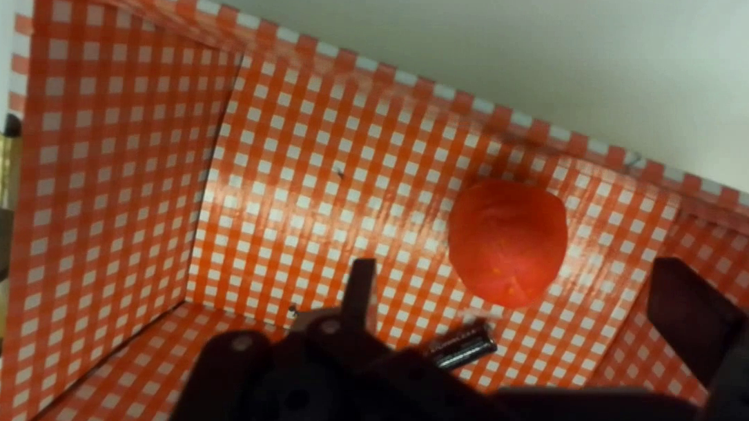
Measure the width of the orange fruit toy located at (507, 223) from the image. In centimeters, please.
4.8

